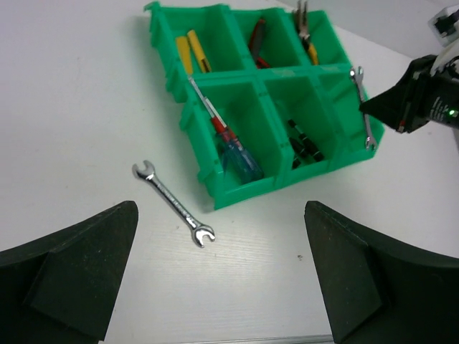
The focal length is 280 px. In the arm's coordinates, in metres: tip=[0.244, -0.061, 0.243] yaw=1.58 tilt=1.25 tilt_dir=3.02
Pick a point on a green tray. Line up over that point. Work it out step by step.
Green tray: at (244, 195)
Going straight down, the gripper lands at: (156, 248)
Error right in the image ≈ 0.117 m
Error up in the image ≈ 0.079 m
Image right, in the arm's axes = (cos(yaw), sin(yaw)) = (cos(1.58), sin(1.58)) = (-0.009, 1.000)
Image up, in the arm's axes = (-sin(yaw), cos(yaw)) = (-1.000, -0.009)
Move = error right × image right + error up × image up = 0.117 × (-0.009, 1.000) + 0.079 × (-1.000, -0.009) = (-0.080, 0.116) m
Target = tip + move = (0.244, -0.061) + (-0.080, 0.116) = (0.164, 0.055) m
Length of the move = √((-0.080)² + 0.116²) = 0.141 m
Lined up before moving (within 0.02 m)? 0.141 ≥ 0.02, so no
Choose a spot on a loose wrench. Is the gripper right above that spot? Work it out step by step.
Loose wrench: at (173, 203)
Going straight down, the gripper lands at: (156, 248)
Error right in the image ≈ 0.019 m
Error up in the image ≈ 0.065 m
Image right, in the arm's axes = (cos(yaw), sin(yaw)) = (cos(1.58), sin(1.58)) = (-0.009, 1.000)
Image up, in the arm's axes = (-sin(yaw), cos(yaw)) = (-1.000, -0.009)
Move = error right × image right + error up × image up = 0.019 × (-0.009, 1.000) + 0.065 × (-1.000, -0.009) = (-0.065, 0.018) m
Target = tip + move = (0.244, -0.061) + (-0.065, 0.018) = (0.179, -0.043) m
Length of the move = √((-0.065)² + 0.018²) = 0.067 m
Lined up (within 0.02 m)? 0.067 ≥ 0.02, so no
